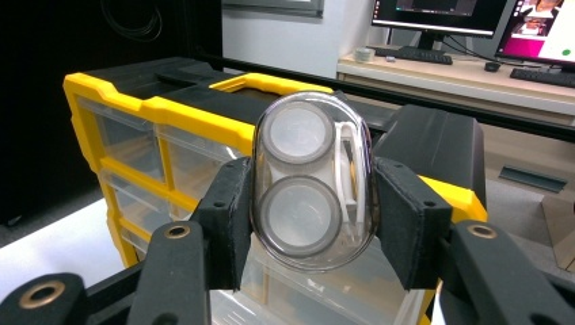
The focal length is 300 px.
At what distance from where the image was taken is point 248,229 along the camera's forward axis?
92mm

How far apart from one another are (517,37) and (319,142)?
1651 millimetres

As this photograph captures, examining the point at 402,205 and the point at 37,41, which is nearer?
the point at 402,205

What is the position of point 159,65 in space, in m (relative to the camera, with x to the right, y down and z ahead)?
(-0.157, -0.119, 0.361)

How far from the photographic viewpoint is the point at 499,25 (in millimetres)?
1447

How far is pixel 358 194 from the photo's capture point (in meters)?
0.091

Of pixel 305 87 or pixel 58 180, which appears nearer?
pixel 305 87

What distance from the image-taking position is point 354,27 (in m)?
1.422

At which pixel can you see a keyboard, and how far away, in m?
[414, 54], 1.443 m

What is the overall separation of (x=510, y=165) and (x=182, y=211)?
142.0 centimetres

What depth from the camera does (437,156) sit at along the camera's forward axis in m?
0.188

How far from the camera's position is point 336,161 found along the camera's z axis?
3.65 inches

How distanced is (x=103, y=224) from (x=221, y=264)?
1.944ft

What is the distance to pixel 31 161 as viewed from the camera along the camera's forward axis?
1.253m

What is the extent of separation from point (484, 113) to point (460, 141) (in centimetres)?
88.9

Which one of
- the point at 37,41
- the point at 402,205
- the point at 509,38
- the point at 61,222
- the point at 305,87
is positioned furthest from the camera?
the point at 509,38

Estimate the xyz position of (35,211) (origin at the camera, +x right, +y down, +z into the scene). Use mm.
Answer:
(-1153, 229, 1343)

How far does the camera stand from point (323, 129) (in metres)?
0.095
